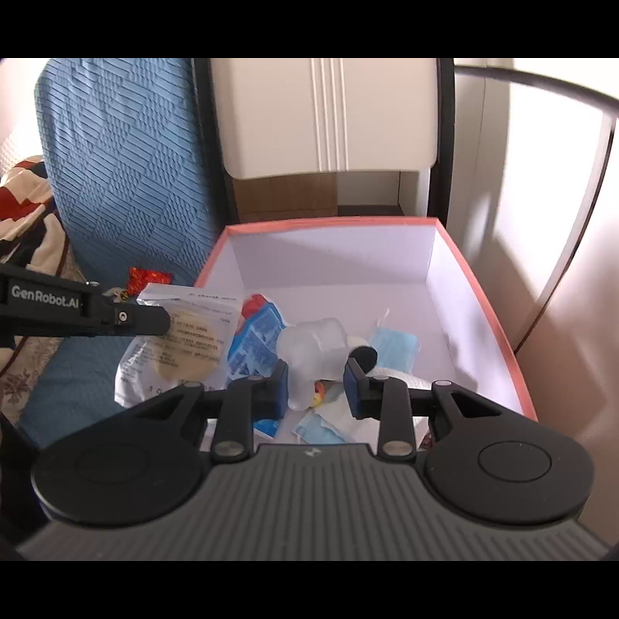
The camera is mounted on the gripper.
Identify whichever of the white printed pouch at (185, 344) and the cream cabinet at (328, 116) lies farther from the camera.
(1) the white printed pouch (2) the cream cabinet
(2) the cream cabinet
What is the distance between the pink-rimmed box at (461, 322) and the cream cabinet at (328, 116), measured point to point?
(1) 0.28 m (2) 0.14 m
(1) 0.28 m
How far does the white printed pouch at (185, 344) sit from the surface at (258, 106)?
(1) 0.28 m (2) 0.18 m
(1) 0.28 m
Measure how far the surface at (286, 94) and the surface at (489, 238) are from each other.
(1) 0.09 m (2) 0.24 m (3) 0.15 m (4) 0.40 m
(4) 0.40 m
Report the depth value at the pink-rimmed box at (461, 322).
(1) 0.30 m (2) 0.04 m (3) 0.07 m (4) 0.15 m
(1) 0.30 m
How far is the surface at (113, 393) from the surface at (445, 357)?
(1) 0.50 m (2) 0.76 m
(1) 0.50 m
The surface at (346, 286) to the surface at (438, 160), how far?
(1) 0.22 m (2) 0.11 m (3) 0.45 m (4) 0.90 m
(1) 0.22 m
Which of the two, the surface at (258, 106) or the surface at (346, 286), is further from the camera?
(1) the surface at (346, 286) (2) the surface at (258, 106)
(1) the surface at (346, 286)
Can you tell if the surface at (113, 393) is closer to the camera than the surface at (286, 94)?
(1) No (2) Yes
(1) No
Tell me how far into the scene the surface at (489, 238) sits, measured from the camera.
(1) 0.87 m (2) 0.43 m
(2) 0.43 m
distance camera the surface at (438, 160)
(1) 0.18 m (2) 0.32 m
(2) 0.32 m
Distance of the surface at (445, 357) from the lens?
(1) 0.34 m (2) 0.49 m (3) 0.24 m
(1) 0.34 m
